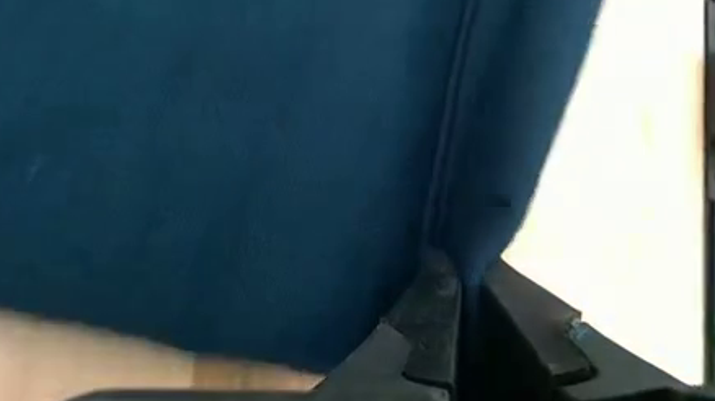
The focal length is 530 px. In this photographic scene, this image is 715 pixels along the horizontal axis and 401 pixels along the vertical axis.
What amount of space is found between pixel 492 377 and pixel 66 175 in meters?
0.070

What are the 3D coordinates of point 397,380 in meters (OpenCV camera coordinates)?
(0.005, 0.020, 0.059)

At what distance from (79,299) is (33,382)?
12 millimetres

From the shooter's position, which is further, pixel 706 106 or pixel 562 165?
pixel 706 106

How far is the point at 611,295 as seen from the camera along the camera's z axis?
151mm

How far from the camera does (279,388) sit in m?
0.094

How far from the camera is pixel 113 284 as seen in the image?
0.081 meters

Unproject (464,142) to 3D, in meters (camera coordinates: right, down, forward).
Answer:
(0.024, -0.013, 0.115)

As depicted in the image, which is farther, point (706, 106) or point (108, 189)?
point (706, 106)

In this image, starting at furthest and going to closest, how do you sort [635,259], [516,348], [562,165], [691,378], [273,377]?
1. [691,378]
2. [635,259]
3. [562,165]
4. [273,377]
5. [516,348]

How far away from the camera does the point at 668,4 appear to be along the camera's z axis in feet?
0.565

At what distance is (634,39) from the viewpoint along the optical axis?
0.160 metres

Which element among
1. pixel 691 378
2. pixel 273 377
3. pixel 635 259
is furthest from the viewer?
pixel 691 378

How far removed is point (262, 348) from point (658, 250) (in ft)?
0.454

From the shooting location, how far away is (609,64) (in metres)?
0.151

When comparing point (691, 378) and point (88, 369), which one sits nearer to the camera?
point (88, 369)

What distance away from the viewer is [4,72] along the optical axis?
76mm

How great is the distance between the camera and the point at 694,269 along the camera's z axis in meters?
0.182

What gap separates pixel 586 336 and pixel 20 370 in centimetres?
7.5

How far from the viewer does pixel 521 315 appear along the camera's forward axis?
7.3 centimetres

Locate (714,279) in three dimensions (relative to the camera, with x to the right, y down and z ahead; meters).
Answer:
(0.138, 0.031, 0.191)

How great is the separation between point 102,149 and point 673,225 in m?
0.174

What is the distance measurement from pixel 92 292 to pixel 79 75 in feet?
0.103
